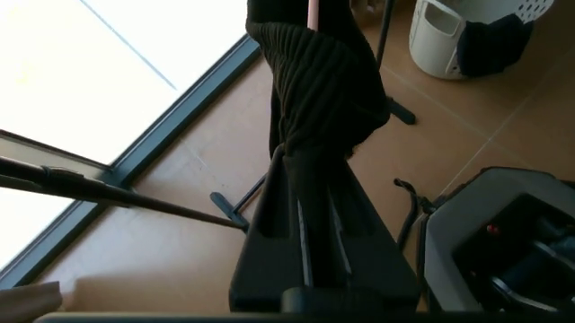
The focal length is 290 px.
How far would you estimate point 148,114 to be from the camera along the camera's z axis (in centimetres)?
133.9

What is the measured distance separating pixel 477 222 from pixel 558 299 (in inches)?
9.88

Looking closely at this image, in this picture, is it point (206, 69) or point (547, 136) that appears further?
point (206, 69)

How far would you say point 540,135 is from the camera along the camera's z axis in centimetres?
104.0

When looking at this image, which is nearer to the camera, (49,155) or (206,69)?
(49,155)

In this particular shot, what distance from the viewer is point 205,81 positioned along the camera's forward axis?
136.0 cm

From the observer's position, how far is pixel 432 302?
79.4 cm

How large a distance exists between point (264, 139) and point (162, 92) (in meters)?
0.512

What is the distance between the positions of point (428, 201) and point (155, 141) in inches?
45.70

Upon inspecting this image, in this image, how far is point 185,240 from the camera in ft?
4.061

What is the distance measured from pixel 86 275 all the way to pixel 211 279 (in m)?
0.587

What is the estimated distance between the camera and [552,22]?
1149mm

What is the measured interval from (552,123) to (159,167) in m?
1.574

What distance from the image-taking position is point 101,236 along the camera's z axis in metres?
1.309

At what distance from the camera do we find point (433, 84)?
3.875ft

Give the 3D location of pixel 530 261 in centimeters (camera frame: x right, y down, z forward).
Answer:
(65.6, 26.9, 76.9)

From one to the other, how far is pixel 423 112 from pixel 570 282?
67.9 centimetres

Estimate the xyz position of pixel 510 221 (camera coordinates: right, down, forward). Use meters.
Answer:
(0.613, 0.163, 0.783)

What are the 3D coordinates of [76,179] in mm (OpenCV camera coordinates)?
(-288, 26, 400)

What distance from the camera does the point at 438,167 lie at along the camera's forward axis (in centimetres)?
109.0
